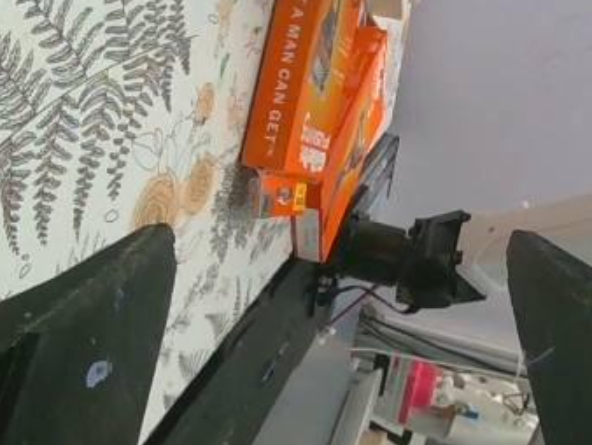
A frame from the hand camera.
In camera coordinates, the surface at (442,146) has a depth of 93.5 centimeters.
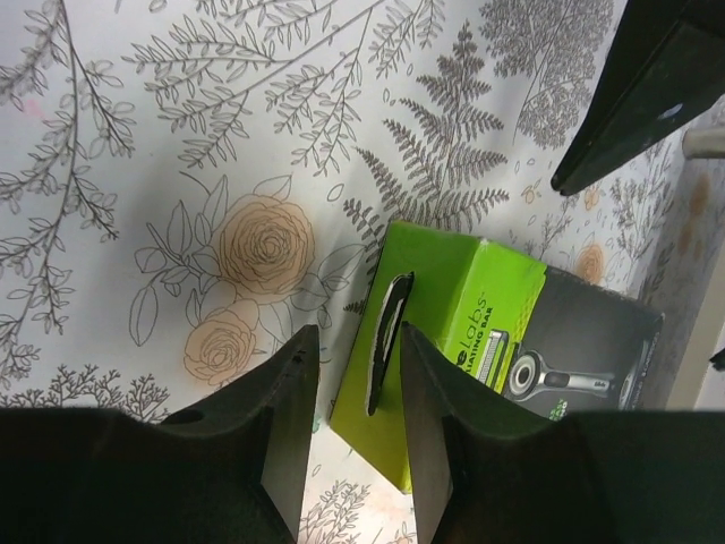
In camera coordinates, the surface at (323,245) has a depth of 18.2 centimeters.
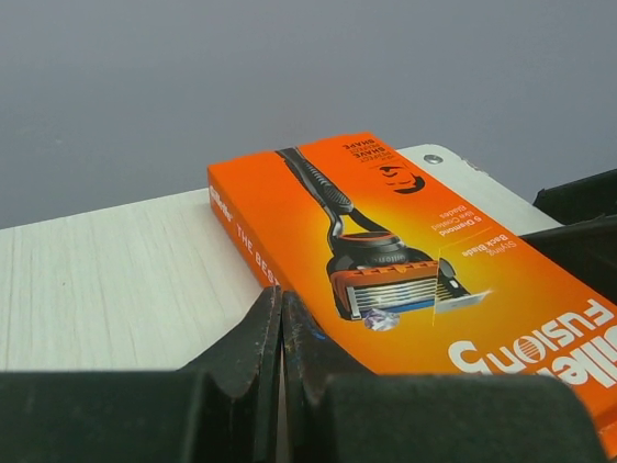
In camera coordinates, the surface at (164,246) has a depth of 20.0 centimeters.
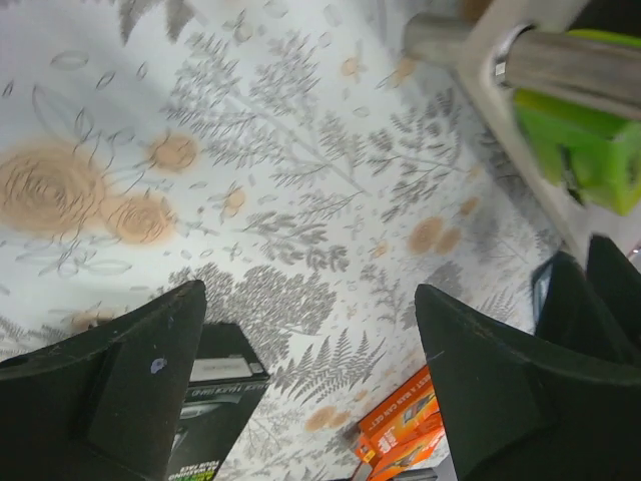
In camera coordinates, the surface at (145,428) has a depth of 9.9 centimeters.
